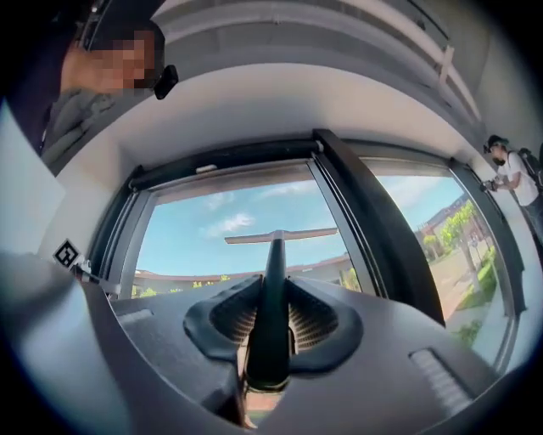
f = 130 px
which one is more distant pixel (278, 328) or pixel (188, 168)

pixel (188, 168)

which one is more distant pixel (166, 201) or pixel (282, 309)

pixel (166, 201)

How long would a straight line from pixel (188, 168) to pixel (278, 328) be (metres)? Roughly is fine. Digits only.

0.50

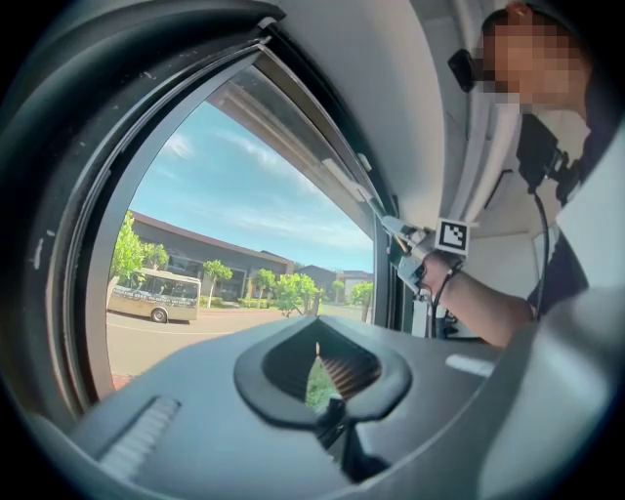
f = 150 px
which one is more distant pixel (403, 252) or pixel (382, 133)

pixel (382, 133)

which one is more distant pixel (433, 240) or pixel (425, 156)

pixel (425, 156)

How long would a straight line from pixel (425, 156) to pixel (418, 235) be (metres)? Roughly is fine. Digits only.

0.43

